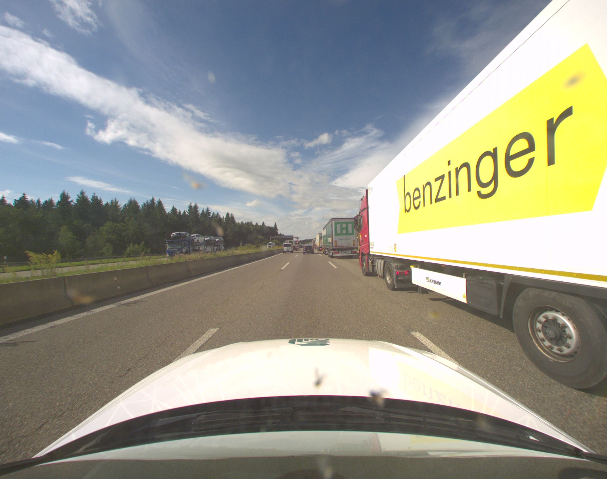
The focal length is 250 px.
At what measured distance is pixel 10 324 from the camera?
5386 millimetres

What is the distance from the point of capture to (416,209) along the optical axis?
19.2ft

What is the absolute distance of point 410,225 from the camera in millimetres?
6247

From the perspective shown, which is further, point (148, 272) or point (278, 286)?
point (148, 272)

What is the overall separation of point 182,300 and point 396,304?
5.90 m

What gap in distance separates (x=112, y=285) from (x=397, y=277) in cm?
940

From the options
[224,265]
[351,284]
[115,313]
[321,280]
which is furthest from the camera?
[224,265]

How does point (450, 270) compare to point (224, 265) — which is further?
point (224, 265)

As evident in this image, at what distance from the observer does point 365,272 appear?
1149 centimetres

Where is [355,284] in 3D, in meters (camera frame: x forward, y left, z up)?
(9.25, -1.94, -1.66)

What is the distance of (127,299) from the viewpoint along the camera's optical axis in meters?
7.62

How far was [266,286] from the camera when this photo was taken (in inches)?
368

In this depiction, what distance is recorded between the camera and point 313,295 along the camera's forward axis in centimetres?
743

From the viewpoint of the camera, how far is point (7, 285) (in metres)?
5.67

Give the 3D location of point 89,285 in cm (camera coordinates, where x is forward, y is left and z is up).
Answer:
(770, 654, -138)

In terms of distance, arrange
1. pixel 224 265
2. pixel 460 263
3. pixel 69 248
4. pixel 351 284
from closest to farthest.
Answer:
pixel 460 263 → pixel 351 284 → pixel 224 265 → pixel 69 248

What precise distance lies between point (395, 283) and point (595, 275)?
5.42 metres

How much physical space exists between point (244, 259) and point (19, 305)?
2010cm

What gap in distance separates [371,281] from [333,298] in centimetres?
367

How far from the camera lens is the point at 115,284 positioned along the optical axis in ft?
28.5

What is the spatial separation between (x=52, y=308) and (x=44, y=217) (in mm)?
81007

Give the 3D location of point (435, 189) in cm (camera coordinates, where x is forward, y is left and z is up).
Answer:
(496, -263, 98)
